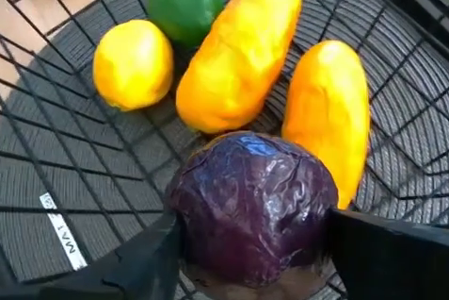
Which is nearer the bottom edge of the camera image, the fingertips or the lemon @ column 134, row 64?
the fingertips
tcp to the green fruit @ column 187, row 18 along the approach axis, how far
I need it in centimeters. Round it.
about 13 centimeters
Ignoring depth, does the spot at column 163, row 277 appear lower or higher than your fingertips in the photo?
lower
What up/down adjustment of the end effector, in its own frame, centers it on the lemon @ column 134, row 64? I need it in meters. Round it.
0.05 meters up
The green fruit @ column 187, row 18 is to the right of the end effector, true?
no
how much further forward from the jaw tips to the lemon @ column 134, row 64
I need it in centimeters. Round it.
about 11 centimeters
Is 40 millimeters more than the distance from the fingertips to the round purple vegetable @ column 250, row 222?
yes
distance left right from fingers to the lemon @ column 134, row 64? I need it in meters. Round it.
0.07 meters to the left
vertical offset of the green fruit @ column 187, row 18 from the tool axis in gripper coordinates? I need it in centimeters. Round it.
8 centimeters up
